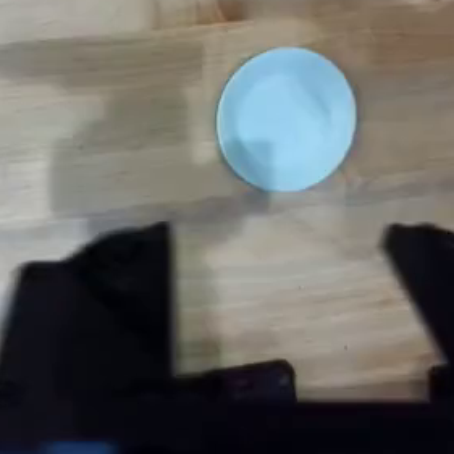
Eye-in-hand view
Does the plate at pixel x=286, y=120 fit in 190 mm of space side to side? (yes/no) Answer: Yes.
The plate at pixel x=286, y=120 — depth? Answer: 475 mm.
